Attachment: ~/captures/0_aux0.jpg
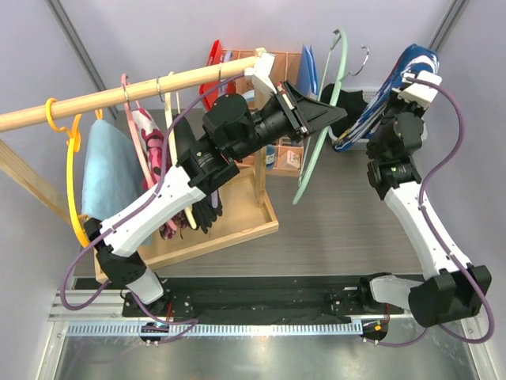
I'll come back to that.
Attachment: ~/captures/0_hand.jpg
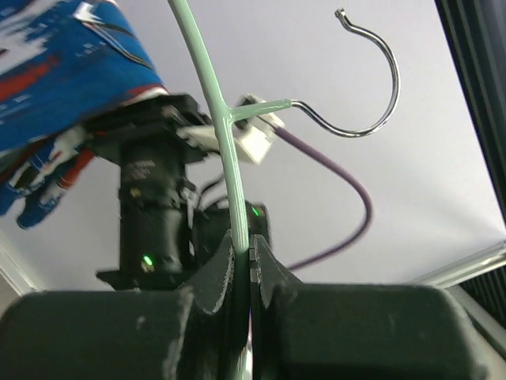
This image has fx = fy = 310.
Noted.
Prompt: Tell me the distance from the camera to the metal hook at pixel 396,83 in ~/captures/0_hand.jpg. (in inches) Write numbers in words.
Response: Twenty-two inches.

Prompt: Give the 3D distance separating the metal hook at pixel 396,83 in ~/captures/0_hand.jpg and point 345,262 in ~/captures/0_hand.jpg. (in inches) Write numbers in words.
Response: Fifteen inches.

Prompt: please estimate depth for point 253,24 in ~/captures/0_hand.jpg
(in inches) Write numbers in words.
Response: Twenty-two inches.

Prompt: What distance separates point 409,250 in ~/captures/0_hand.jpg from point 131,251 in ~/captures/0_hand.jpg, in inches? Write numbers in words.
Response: Twenty-four inches.

